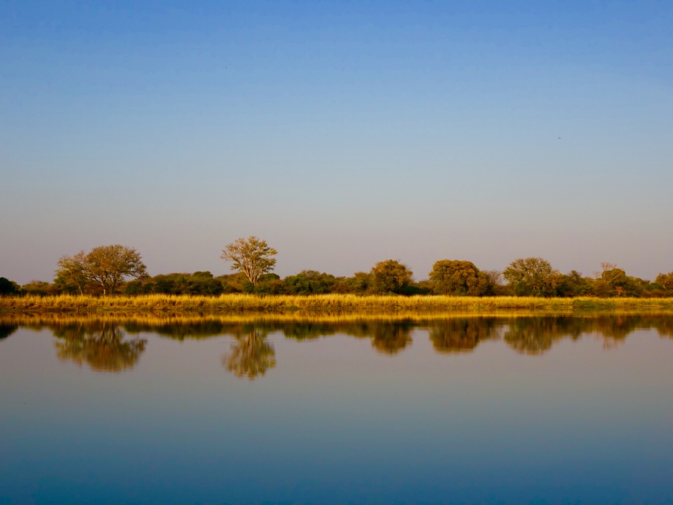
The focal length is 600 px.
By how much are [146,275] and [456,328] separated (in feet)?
95.5

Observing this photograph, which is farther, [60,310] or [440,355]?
[60,310]

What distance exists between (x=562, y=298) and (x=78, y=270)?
36163 mm

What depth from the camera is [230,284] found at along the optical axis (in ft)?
177

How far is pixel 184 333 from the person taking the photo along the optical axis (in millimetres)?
20366

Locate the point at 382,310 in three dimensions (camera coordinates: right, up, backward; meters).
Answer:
(2.82, -3.58, -37.04)

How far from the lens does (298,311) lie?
35739 mm

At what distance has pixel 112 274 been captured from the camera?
43.5 m

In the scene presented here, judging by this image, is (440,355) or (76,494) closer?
(76,494)

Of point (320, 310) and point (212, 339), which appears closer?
point (212, 339)

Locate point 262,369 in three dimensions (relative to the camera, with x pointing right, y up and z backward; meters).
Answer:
(-1.46, -2.30, -11.88)

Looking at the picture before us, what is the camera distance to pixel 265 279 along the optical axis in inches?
2126

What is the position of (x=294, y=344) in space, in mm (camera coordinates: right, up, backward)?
(-1147, -2508, -16385)

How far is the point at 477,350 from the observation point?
15.1 m

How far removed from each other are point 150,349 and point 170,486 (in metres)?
10.6

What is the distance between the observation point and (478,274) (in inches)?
2075

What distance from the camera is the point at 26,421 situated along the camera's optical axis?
7.56 metres

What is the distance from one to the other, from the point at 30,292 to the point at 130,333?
2942cm

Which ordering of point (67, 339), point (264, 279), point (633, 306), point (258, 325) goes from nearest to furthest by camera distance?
1. point (67, 339)
2. point (258, 325)
3. point (633, 306)
4. point (264, 279)

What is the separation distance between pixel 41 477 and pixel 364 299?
111 ft

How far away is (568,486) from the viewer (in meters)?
5.30

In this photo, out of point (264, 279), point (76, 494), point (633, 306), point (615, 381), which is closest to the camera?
point (76, 494)

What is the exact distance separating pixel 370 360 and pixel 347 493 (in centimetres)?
797
